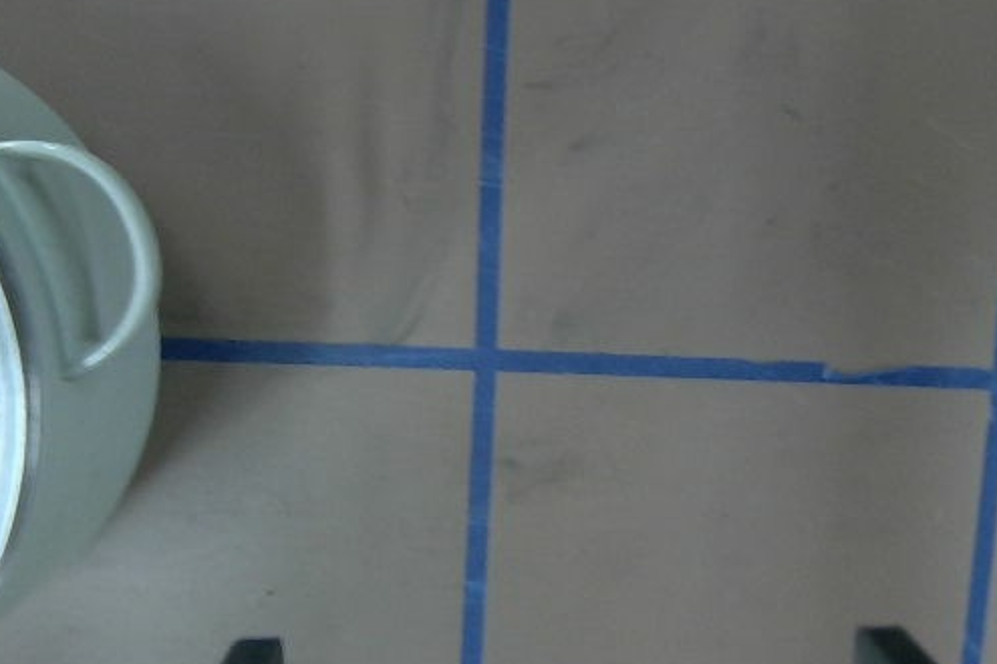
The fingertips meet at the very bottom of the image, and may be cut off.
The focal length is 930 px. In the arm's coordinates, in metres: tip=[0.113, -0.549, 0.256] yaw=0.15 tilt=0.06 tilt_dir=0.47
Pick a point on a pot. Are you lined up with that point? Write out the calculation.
Pot: at (1, 262)
Going straight down, the gripper lands at: (490, 396)
Offset right in the image ~ -0.144 m
Offset up in the image ~ 0.066 m
Image right, in the arm's axes = (cos(yaw), sin(yaw)) = (cos(0.15), sin(0.15)) = (0.989, 0.149)
Image up, in the arm's axes = (-sin(yaw), cos(yaw)) = (-0.149, 0.989)
Move = offset right * image right + offset up * image up = -0.144 * (0.989, 0.149) + 0.066 * (-0.149, 0.989) = (-0.152, 0.044) m
New position = tip + move = (0.113, -0.549) + (-0.152, 0.044) = (-0.039, -0.505) m
Distance to move = sqrt((-0.152)**2 + 0.044**2) = 0.158 m
Lined up (within 0.02 m)? 0.158 >= 0.02, so no
